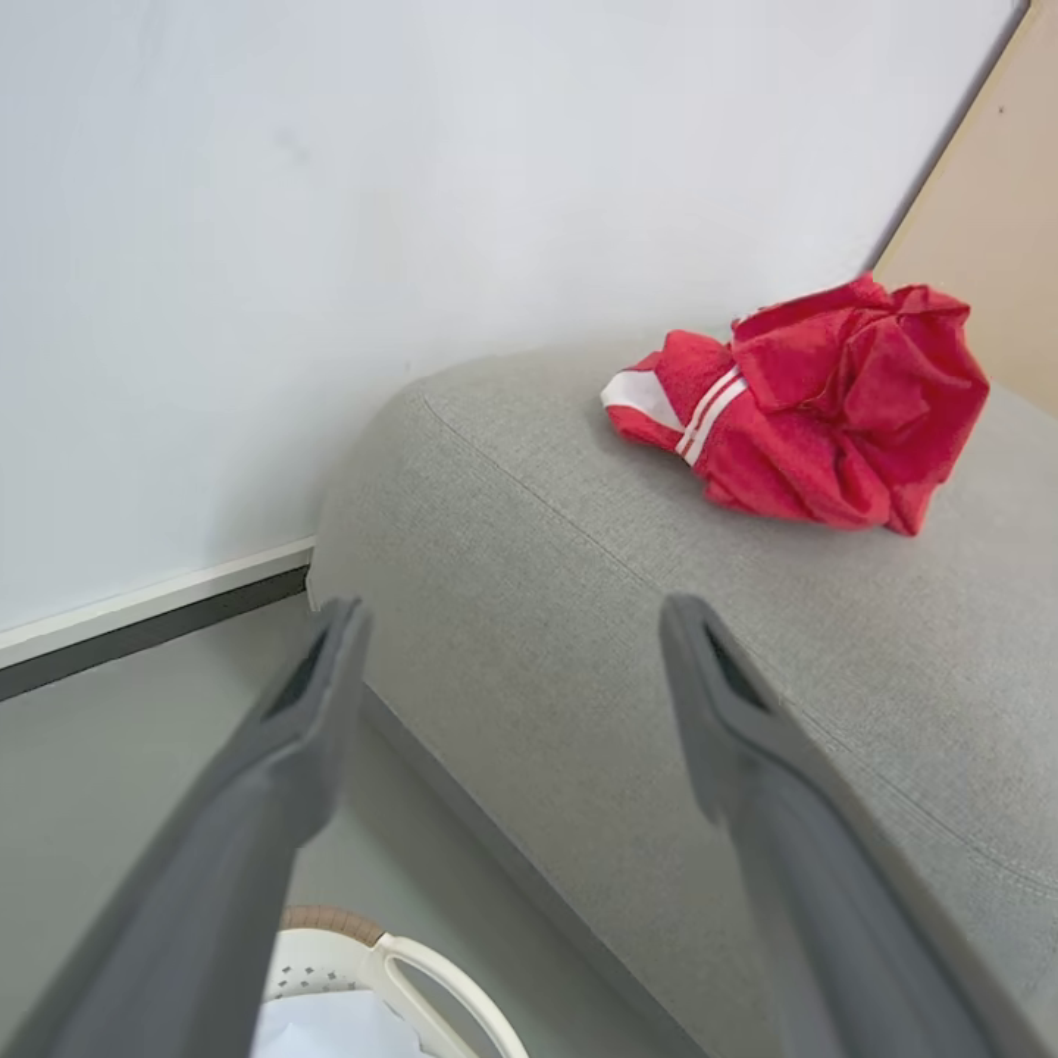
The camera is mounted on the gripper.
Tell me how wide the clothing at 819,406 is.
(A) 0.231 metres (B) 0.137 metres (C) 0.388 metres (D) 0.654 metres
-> (B)
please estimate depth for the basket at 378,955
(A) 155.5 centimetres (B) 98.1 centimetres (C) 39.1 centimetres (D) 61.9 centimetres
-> (C)
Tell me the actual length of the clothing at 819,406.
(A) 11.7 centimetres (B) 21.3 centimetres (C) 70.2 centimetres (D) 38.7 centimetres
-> (B)
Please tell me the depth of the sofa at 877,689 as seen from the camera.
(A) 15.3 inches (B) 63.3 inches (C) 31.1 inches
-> (A)
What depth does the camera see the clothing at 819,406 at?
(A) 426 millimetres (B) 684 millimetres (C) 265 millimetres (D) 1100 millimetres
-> (A)
